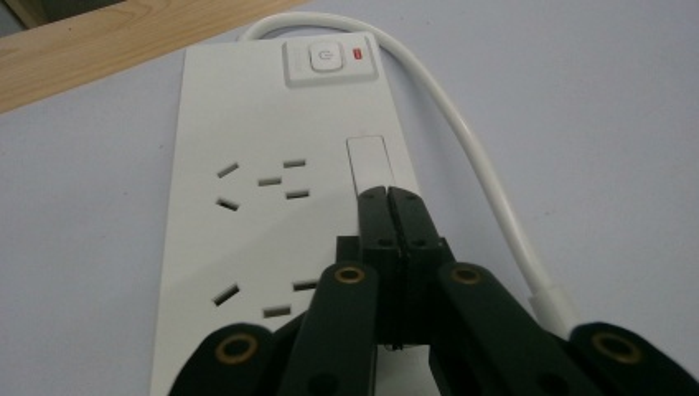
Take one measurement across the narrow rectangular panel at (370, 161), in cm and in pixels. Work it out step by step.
Physical size ≈ 1.3 cm
Opposite edges: (352, 166), (387, 158)
Apparent size = sqrt((387 - 352)^2 + (166 - 158)^2) = 36 px
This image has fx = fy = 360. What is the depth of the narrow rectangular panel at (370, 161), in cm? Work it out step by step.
Depth = focal length * physical size / apparent size = 360 * 1.3 / 36 = 13.0 cm
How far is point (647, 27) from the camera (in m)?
0.21
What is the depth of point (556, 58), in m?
0.20
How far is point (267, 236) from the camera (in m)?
0.11
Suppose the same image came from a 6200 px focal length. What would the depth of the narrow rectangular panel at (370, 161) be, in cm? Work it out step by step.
Depth = focal length * physical size / apparent size = 6200 * 1.3 / 36 = 223.9 cm
